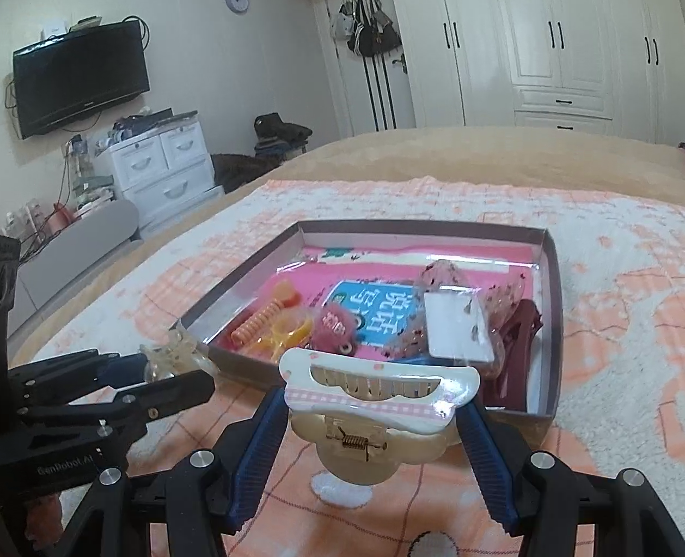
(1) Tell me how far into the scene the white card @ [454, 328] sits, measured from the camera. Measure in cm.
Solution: It's about 19.3 cm away.
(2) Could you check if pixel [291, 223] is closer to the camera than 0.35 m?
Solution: No
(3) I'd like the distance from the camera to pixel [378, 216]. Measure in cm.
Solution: Roughly 48.8 cm from the viewpoint.
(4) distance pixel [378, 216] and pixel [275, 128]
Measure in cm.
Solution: Estimated: 212.8 cm.
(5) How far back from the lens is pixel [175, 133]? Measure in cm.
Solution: 140.9 cm, roughly.
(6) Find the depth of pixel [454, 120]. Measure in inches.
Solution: Maybe 91.0 in.
